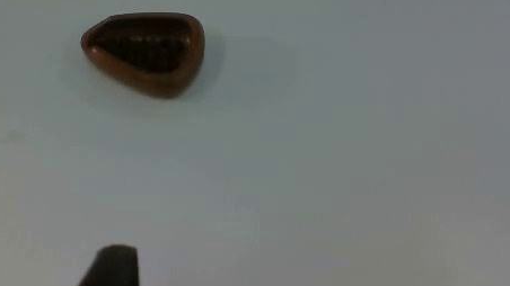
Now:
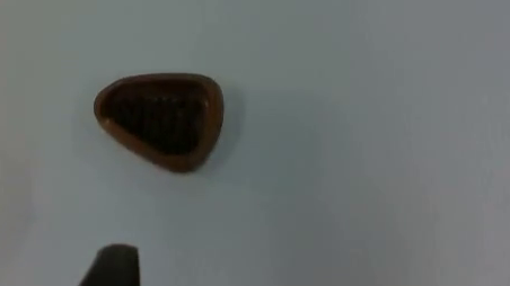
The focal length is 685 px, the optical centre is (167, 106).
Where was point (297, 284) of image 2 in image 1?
[275, 188]
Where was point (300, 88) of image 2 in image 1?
[277, 33]
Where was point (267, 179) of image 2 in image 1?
[247, 104]
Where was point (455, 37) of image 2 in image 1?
out of view
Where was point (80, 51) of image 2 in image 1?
[70, 3]
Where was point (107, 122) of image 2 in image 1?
[93, 50]
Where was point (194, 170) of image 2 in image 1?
[177, 96]
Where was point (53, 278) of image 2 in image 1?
[34, 185]
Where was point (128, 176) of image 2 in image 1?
[111, 101]
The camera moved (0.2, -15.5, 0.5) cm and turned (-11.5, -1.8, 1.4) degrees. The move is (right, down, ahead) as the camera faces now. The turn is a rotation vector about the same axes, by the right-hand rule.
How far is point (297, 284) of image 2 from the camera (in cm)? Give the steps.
Match in image 1: (275, 188)
Lens distortion: small
With the camera's turn undone = (275, 188) rotated by (11.5, 1.8, -1.4) degrees = (297, 47)
Disparity in y = 47 - 284 = -237 px
Pixels from centre = 47 - 106 = -59 px
Depth = (focal length * move down - pixels from centre * move ahead) / disparity = (685 * (-15.5) - (-59) * 0.5) / (-237) = (-10617.5 - (-29.5)) / (-237) = -10588 / (-237) = 44.7 cm
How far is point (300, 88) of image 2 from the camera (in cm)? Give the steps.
Match in image 1: (277, 33)
Lens distortion: small
With the camera's turn undone = (277, 33) rotated by (11.5, 1.8, -1.4) degrees = (301, -115)
Disparity in y = -115 - 88 = -203 px
Pixels from centre = -115 - 106 = -221 px
Depth = (focal length * move down - pixels from centre * move ahead) / disparity = (685 * (-15.5) - (-221) * 0.5) / (-203) = (-10617.5 - (-110.5)) / (-203) = -10507 / (-203) = 51.8 cm
